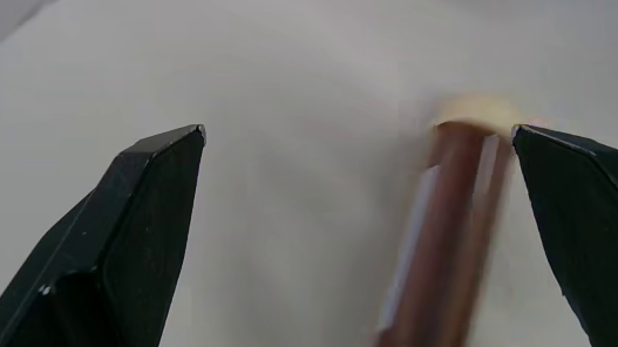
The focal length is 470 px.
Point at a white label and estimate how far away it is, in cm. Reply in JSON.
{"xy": [428, 179], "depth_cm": 16.6}
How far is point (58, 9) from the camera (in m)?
0.258
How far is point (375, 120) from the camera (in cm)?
18.7
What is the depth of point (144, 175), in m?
0.071
